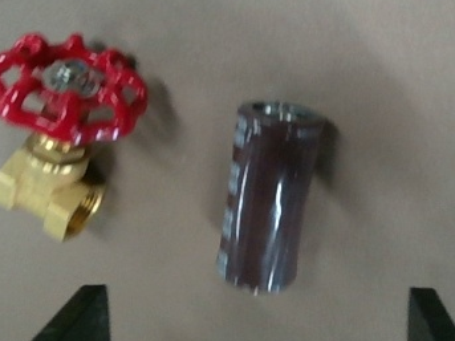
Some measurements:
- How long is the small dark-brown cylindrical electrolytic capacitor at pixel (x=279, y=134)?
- Somewhere around 6.7 centimeters.
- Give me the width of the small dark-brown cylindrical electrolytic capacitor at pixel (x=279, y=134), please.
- I'd estimate 2.6 centimeters.
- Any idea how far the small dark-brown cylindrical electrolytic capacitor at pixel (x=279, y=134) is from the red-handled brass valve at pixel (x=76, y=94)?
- Roughly 6.5 centimeters.
